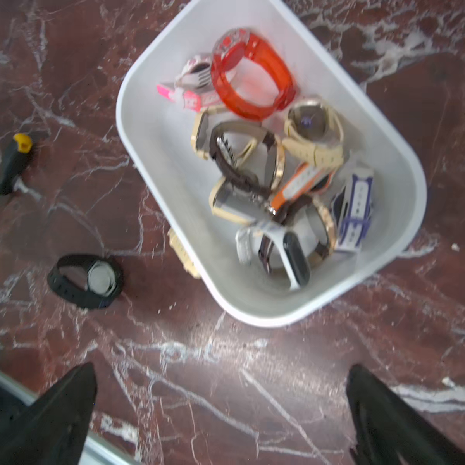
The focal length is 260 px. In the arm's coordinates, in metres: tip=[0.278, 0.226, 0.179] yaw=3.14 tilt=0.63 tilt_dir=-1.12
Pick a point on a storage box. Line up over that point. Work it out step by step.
Storage box: at (161, 169)
Going straight down, the gripper lands at: (260, 316)
Gap right in the image: about -0.097 m
Gap up in the image: about 0.117 m
Image right, in the arm's axes = (cos(yaw), sin(yaw)) = (cos(3.14), sin(3.14)) = (-1.000, 0.002)
Image up, in the arm's axes = (-sin(yaw), cos(yaw)) = (-0.002, -1.000)
Move = gap right * image right + gap up * image up = -0.097 * (-1.000, 0.002) + 0.117 * (-0.002, -1.000) = (0.097, -0.117) m
Target = tip + move = (0.278, 0.226) + (0.097, -0.117) = (0.375, 0.109) m
Distance to move = sqrt(0.097^2 + (-0.117)^2) = 0.152 m
Lined up already (within 0.02 m)? 0.152 >= 0.02, so no
